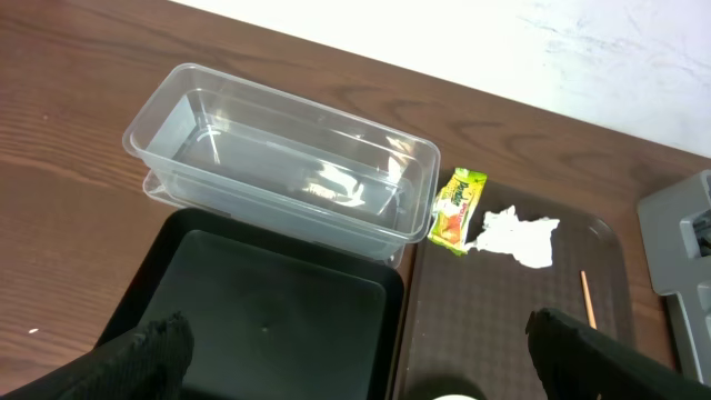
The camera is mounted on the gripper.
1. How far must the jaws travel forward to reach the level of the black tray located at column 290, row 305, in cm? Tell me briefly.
Approximately 23.9 cm.
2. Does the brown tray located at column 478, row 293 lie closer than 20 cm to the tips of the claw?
Nope.
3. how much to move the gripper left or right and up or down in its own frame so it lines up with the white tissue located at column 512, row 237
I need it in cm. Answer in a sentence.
The gripper should go 20.6 cm right and 18.3 cm down.
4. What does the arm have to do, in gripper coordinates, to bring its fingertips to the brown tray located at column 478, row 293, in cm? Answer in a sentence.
The fingertips will meet the brown tray located at column 478, row 293 after a gripper-frame move of 15.2 cm right, 23.3 cm down and 28.6 cm forward.
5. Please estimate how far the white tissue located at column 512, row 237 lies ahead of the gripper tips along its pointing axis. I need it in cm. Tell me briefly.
About 33.9 cm, forward only.
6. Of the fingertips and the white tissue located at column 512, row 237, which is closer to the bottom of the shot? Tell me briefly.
The fingertips are closer to the bottom edge than the white tissue located at column 512, row 237.
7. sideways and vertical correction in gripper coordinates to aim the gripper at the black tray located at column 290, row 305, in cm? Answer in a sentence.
Aligning the claw with the black tray located at column 290, row 305 in the gripper frame takes 7.5 cm left and 20.9 cm down.
